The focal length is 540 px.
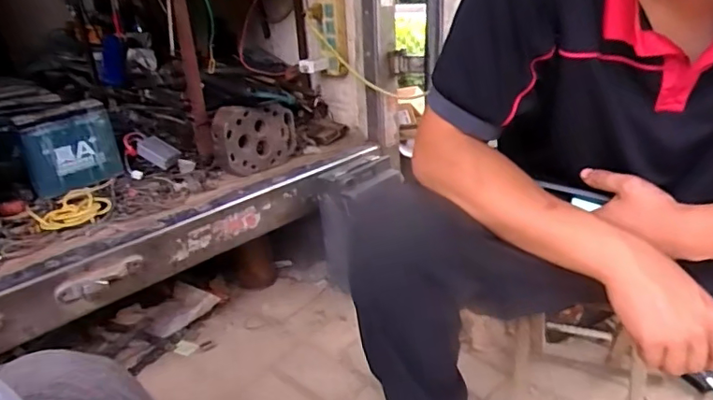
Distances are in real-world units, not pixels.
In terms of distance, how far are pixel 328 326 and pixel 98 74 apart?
113.8cm

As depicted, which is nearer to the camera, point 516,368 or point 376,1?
point 516,368

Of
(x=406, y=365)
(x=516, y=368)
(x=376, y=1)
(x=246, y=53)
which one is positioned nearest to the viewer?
(x=406, y=365)

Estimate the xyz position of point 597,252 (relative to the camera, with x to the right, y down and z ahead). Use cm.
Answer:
(24.0, 5.3, 54.3)

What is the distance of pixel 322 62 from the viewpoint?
1389 millimetres

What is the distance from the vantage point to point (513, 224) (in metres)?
0.58

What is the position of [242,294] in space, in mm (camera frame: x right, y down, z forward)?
(-285, 238, 1365)

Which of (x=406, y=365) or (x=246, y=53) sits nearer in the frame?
(x=406, y=365)

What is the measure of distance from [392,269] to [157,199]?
2.325 ft

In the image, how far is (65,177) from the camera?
45.06 inches

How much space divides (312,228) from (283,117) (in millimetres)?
289

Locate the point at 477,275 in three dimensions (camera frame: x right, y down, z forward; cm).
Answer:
(12.8, 8.0, 57.6)

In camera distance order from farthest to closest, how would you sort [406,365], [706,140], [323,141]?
1. [323,141]
2. [406,365]
3. [706,140]

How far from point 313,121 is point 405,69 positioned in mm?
294

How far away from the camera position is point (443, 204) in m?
0.63

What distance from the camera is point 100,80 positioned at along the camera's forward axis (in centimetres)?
170.8

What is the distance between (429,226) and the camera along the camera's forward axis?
0.63m

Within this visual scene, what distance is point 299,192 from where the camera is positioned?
49.78 inches

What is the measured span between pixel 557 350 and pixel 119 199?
37.34 inches

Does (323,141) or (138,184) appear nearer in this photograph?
(138,184)

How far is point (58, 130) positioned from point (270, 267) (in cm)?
57.9

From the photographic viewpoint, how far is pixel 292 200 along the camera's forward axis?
49.31 inches

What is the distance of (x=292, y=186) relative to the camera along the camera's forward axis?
124.7cm
